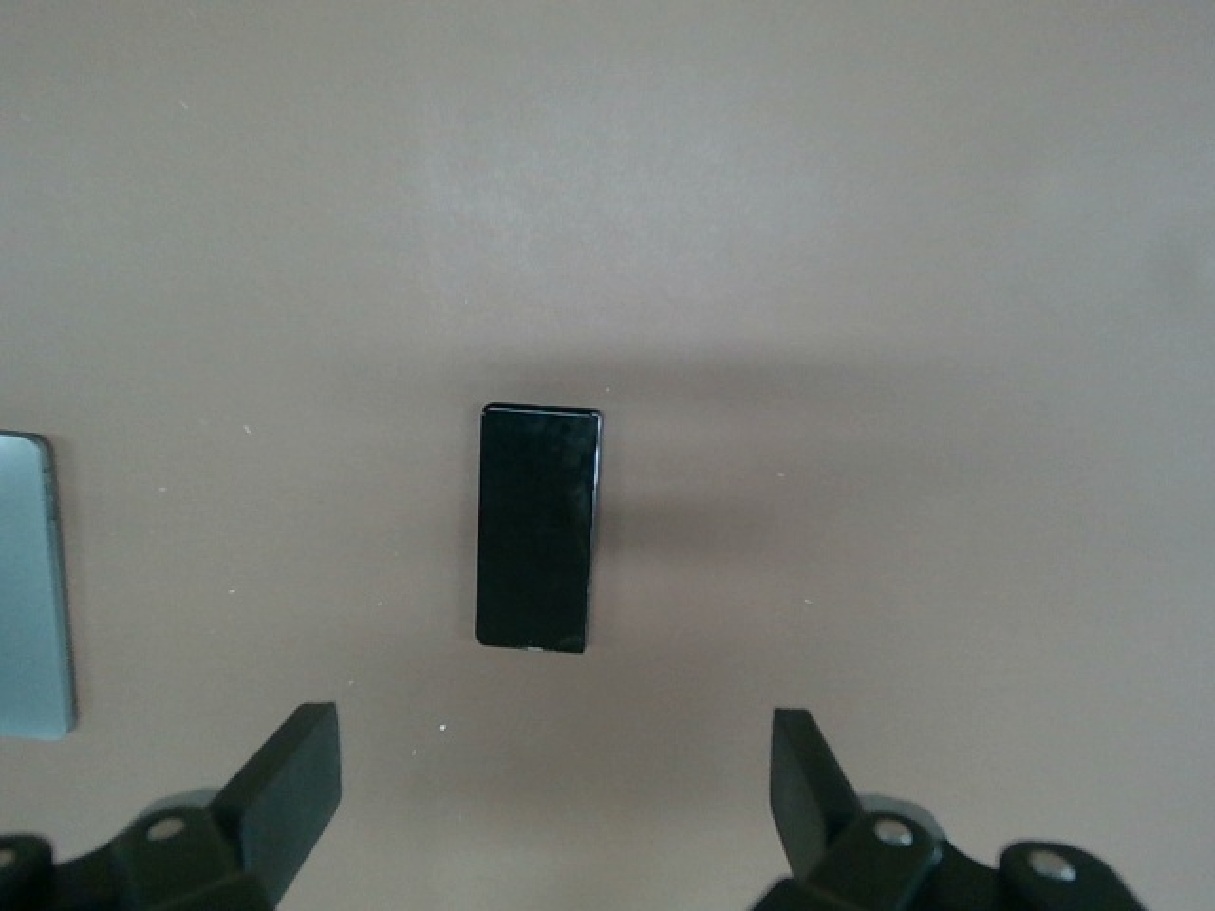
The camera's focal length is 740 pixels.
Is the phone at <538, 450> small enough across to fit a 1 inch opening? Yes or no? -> no
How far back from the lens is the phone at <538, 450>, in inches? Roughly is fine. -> 17 inches
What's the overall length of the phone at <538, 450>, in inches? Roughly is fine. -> 6 inches
